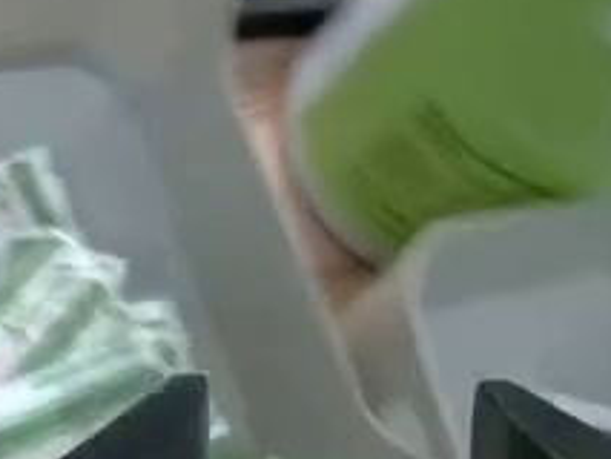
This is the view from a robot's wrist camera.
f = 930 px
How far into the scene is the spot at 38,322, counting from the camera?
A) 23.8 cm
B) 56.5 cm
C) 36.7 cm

A)

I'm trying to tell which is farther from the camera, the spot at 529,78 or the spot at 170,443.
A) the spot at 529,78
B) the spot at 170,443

A)

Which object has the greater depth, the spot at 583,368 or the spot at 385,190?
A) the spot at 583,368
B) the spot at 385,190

A)

